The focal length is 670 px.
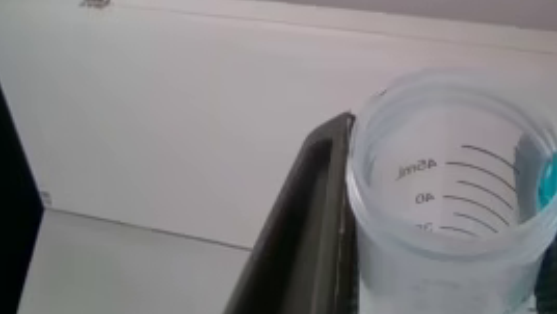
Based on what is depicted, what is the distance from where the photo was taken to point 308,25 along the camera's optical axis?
88.5 cm

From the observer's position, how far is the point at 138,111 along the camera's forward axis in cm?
107.0

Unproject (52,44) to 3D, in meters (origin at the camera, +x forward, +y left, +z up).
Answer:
(1.072, 0.333, 0.168)

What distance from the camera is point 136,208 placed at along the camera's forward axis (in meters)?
1.185

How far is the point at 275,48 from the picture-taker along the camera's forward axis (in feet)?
2.992

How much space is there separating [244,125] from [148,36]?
0.598 feet

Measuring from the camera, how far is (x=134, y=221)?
1.204 meters

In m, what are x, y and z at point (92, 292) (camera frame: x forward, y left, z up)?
(1.216, 0.315, -0.235)

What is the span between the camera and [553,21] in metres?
0.975

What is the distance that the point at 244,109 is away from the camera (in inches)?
38.73

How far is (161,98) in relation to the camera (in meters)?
1.038

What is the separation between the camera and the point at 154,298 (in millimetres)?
1169

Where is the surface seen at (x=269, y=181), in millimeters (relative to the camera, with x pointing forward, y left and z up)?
(1035, 10, -38)
